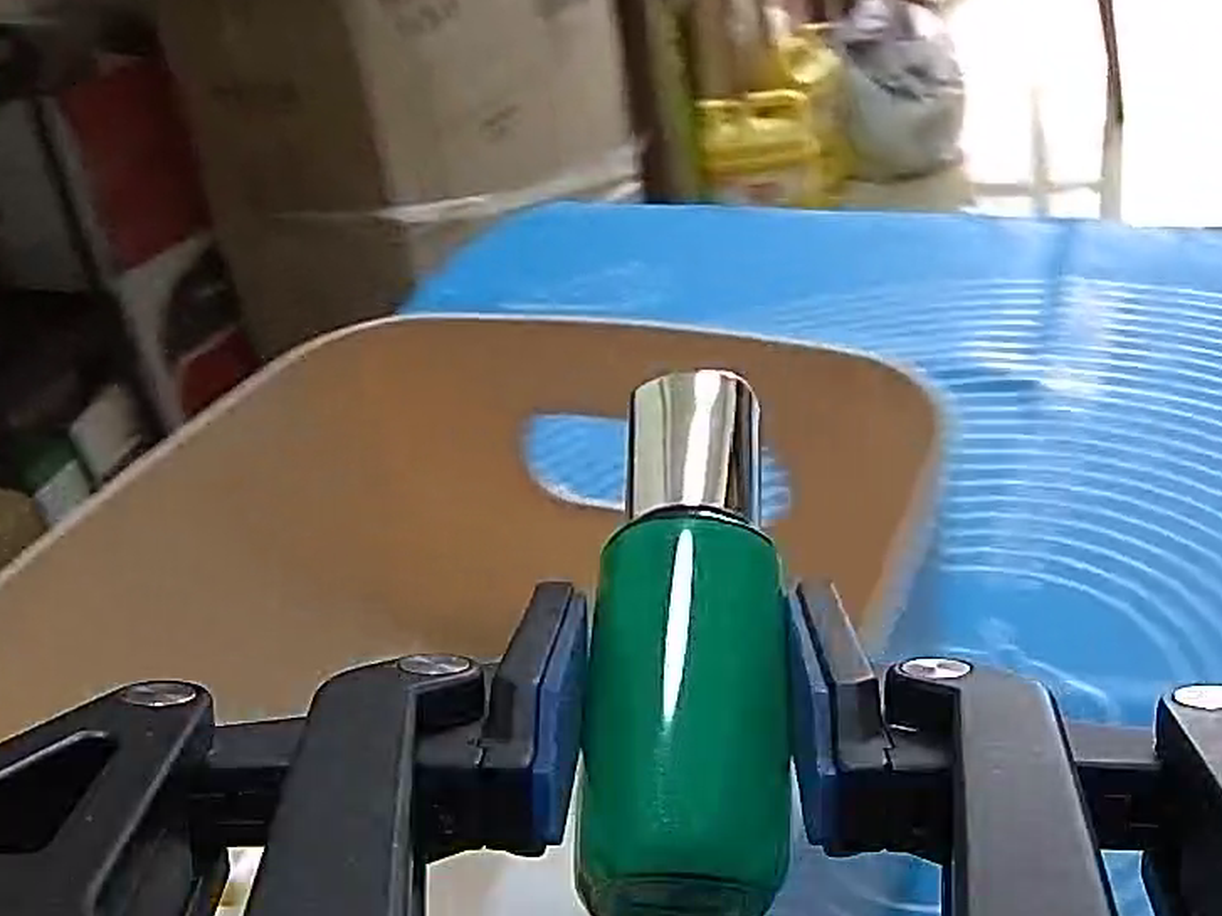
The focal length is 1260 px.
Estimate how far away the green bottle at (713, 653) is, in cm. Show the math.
Physical size: about 1.9 cm
Edge pixels: (589, 647), (791, 658)
Size in the image = sqrt((791 - 589)^2 + (658 - 647)^2) = 202 px
Depth = focal length * physical size / size in the image = 1260 * 1.9 / 202 = 11.9 cm
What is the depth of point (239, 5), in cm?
98.7
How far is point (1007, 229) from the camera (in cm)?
61.8
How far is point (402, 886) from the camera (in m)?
0.067
